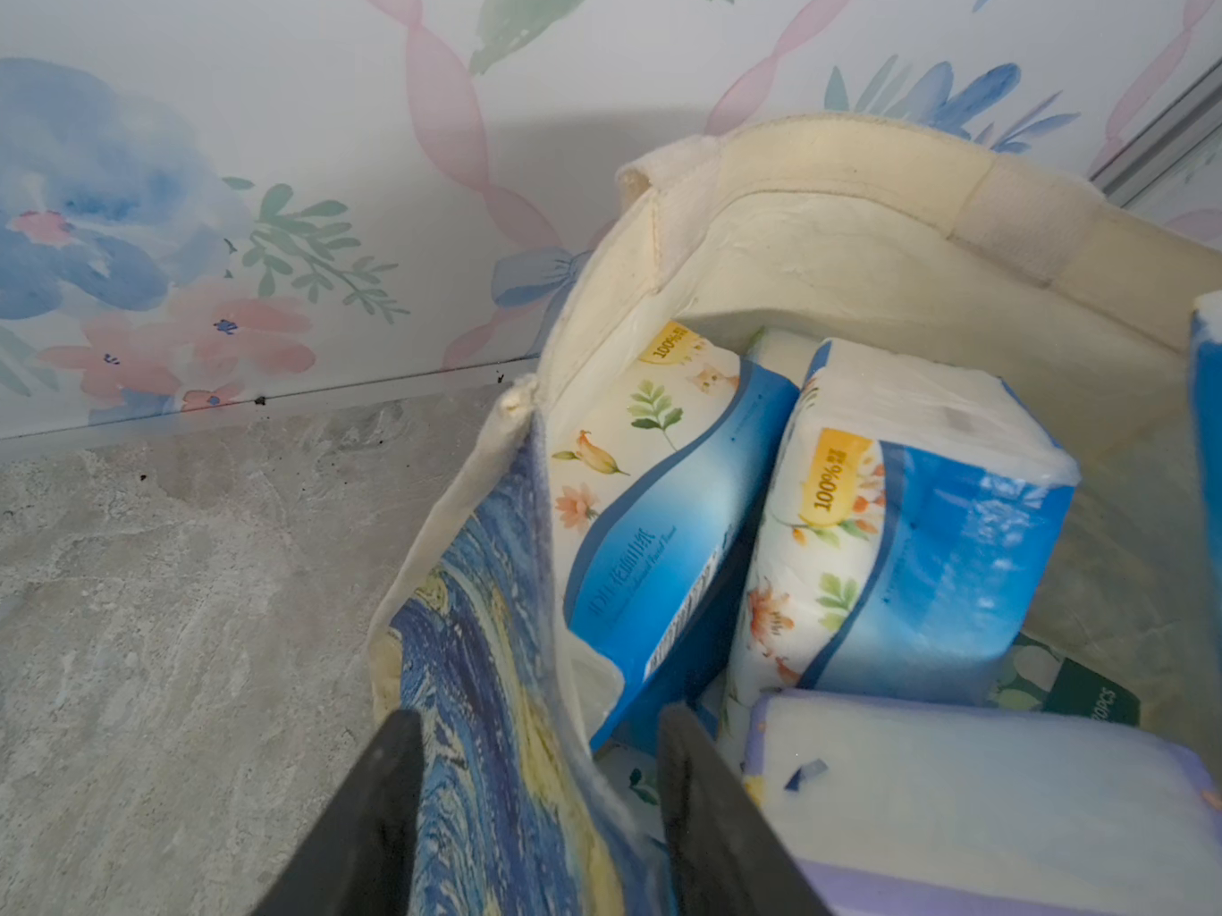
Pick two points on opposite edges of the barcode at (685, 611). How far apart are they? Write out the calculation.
Physical span ≈ 4.4 cm
Edge pixels: (646, 677), (721, 552)
Span in the image = sqrt((721 - 646)^2 + (677 - 552)^2) = 146 px
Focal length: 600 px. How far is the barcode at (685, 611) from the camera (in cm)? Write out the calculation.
Depth = focal length * physical span / span in the image = 600 * 4.4 / 146 = 18.1 cm
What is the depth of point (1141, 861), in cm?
12.5
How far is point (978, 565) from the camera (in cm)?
16.1
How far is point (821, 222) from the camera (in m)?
0.251
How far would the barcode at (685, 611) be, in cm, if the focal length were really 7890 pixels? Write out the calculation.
Depth = focal length * physical span / span in the image = 7890 * 4.4 / 146 = 237.8 cm
